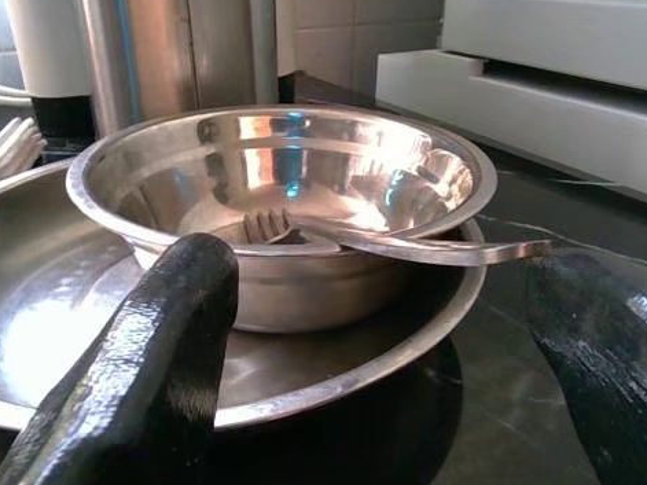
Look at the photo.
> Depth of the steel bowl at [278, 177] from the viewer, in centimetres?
24.4
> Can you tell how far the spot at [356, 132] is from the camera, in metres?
0.237
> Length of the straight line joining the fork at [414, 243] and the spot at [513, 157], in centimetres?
28.7
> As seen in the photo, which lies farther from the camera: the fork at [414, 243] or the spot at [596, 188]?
spot at [596, 188]
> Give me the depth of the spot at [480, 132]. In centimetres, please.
46.8
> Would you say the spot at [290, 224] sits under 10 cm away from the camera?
nope
